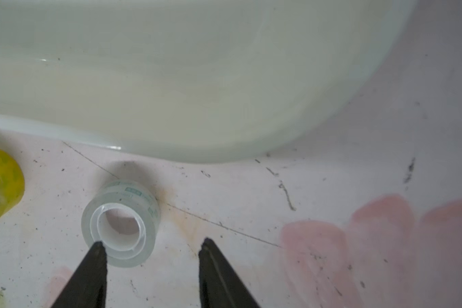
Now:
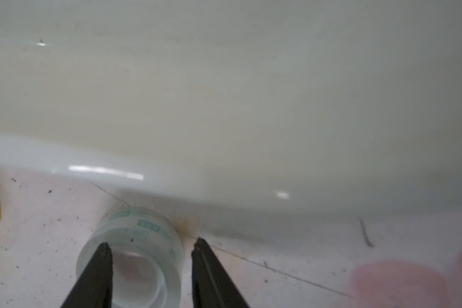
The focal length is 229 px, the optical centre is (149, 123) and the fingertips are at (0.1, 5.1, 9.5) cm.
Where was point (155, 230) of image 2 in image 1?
[138, 194]
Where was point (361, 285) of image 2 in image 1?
[287, 239]
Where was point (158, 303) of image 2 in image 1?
[140, 245]
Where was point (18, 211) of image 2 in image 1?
[38, 185]
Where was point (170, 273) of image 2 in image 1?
[148, 224]
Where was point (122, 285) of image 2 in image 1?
[116, 237]
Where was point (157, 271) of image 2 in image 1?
[139, 221]
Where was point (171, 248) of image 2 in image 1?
[149, 206]
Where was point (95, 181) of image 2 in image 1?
[97, 162]
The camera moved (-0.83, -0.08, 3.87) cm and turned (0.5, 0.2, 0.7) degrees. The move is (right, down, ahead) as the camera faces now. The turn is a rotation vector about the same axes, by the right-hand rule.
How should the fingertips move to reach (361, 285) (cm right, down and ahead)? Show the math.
Match in image 1: (287, 239)
Lens distortion: small
Corrected for the turn = (287, 239) rotated by (-0.5, -0.2, -0.7) degrees = (288, 240)
Parallax in x = 288 - 361 = -73 px
Pixels from centre = 288 - 149 = 139 px
Depth = (focal length * move right - pixels from centre * move ahead) / parallax = (229 * (-0.83) - 139 * 3.87) / (-73) = (-190.07 - 537.93) / (-73) = -728 / (-73) = 10.0 cm
Right of the camera: about 9.2 cm
Down from the camera: about 6.6 cm
From the fingertips = (right, down, depth) - fingertips = (9.2, 6.6, 10.0) - (0.1, 5.1, 9.5) = (9.1, 1.5, 0.5) cm
Between the fingers? no
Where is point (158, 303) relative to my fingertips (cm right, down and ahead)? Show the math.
Match in image 1: (140, 245)
Lens distortion: small
Corrected for the turn = (140, 245) rotated by (-0.5, -0.2, -0.7) degrees = (141, 248)
Parallax in y = 248 - 303 = -55 px
Pixels from centre = 248 - 123 = 125 px
Depth = (focal length * move down - pixels from centre * move ahead) / parallax = (229 * (-0.08) - 125 * 3.87) / (-55) = (-18.32 - 483.75) / (-55) = -502.07 / (-55) = 9.1 cm
Right of the camera: about 0.3 cm
Down from the camera: about 6.7 cm
From the fingertips = (right, down, depth) - fingertips = (0.3, 6.7, 9.1) - (0.1, 5.1, 9.5) = (0.2, 1.6, -0.4) cm
Between the fingers? maybe
